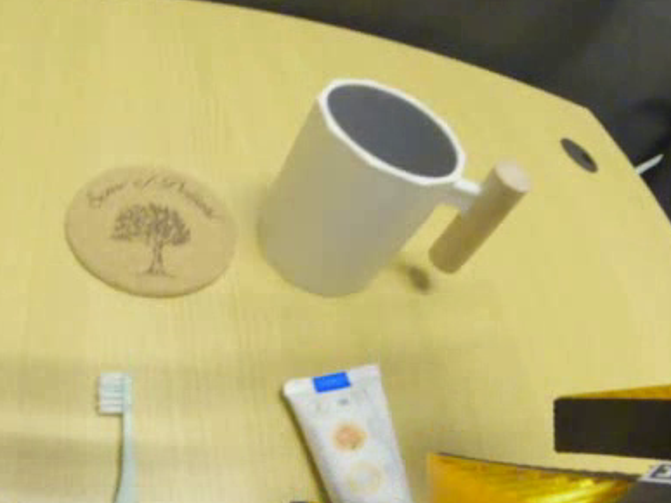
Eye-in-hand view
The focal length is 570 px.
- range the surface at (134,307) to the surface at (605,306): 34 centimeters
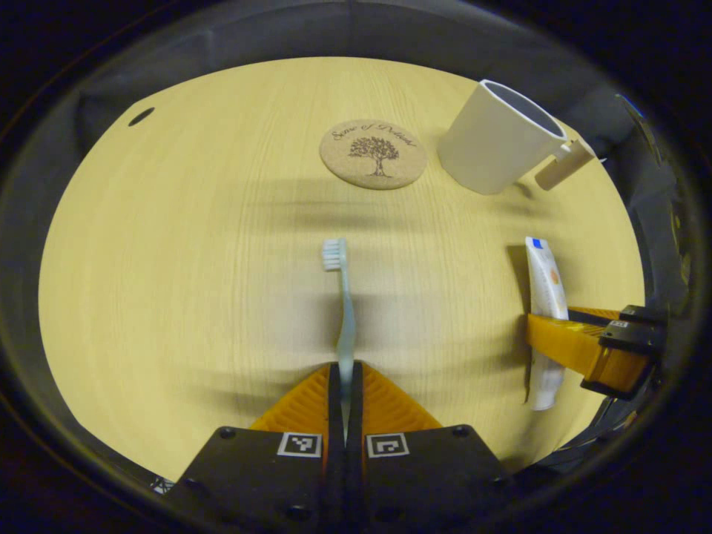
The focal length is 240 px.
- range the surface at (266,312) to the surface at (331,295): 4 centimeters
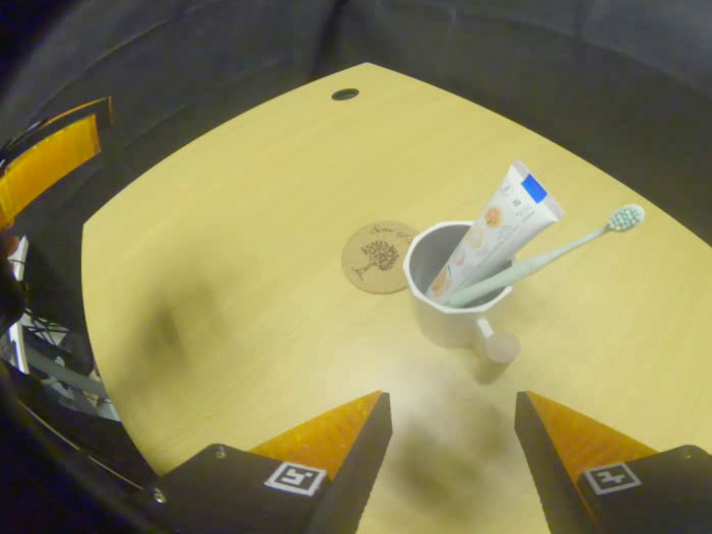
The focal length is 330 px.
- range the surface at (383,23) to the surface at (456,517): 99 centimeters
